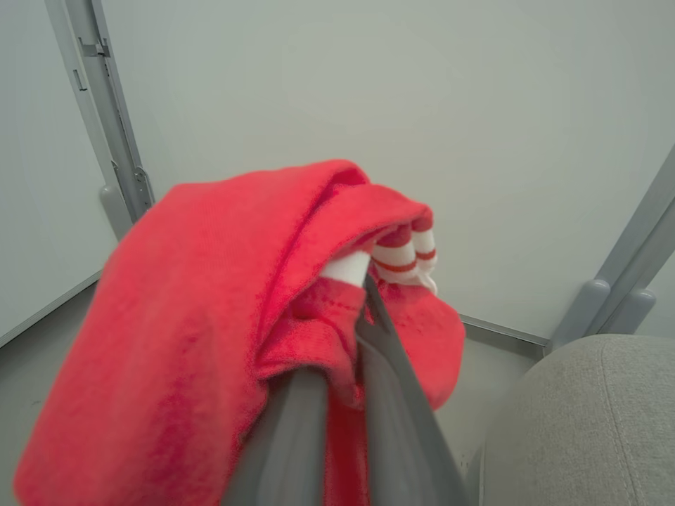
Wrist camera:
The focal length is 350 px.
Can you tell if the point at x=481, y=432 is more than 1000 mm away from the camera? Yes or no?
No
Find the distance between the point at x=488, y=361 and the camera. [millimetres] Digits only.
707
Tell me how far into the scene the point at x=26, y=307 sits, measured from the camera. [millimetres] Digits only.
610
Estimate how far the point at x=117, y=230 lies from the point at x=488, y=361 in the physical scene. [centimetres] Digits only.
83.7
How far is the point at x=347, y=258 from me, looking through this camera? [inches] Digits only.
3.4
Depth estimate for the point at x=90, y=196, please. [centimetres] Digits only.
67.2
